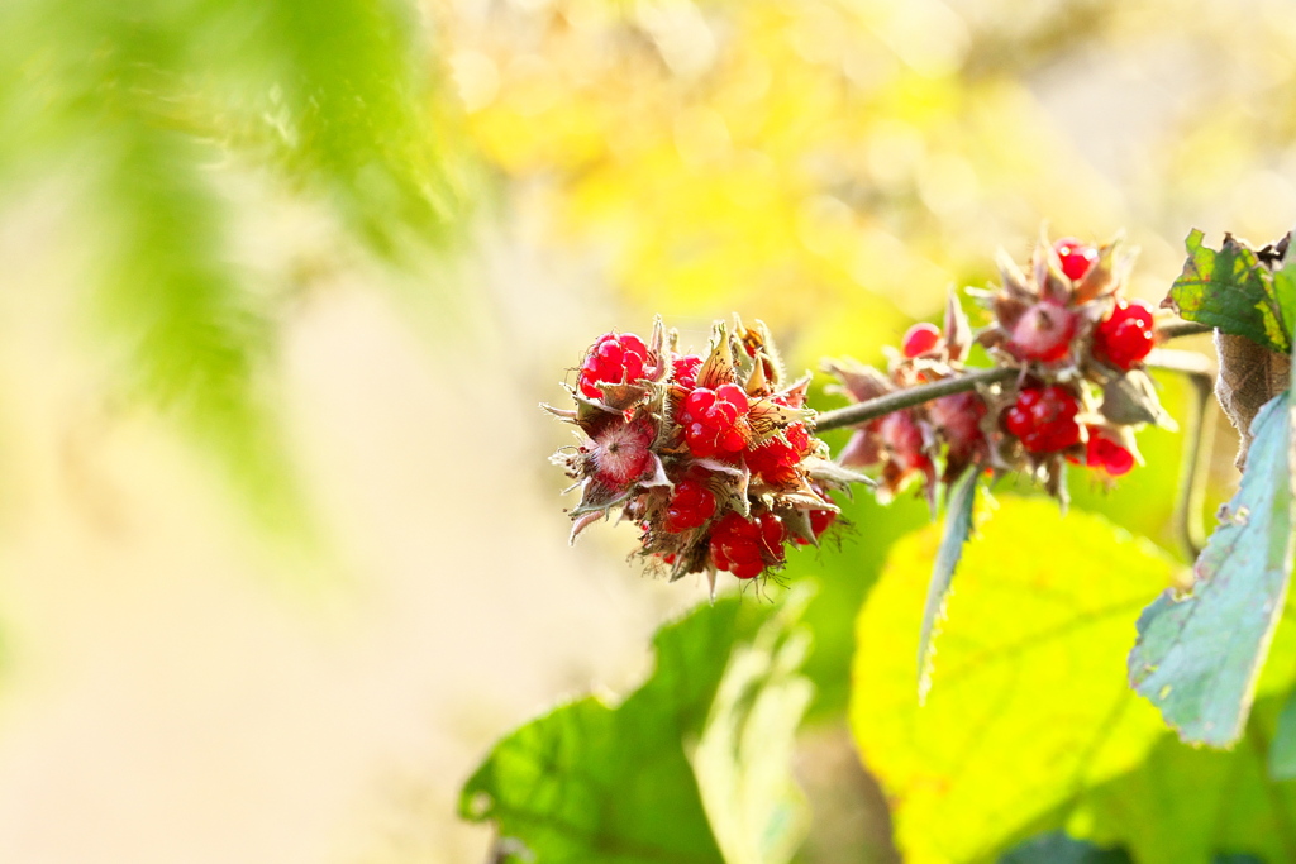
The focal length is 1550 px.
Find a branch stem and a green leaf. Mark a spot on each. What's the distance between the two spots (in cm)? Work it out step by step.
Branch stem: pixel (1005, 372), depth ≈ 22.7 cm
Green leaf: pixel (947, 569), depth ≈ 21.8 cm
Difference in the image plane ≈ 3.0 cm
Depth difference = 22.7 - 21.8 = 0.9 cm
Distance = √(difference in the image plane² + depth difference²) = √(3.0² + 0.9²) = 3.1 cm
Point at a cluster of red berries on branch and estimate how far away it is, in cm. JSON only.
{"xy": [768, 454], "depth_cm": 21.1}
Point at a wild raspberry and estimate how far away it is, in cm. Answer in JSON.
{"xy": [1044, 419], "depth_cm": 22.5}
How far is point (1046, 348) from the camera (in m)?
0.228
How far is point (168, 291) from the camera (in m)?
0.193
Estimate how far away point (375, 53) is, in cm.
20.1
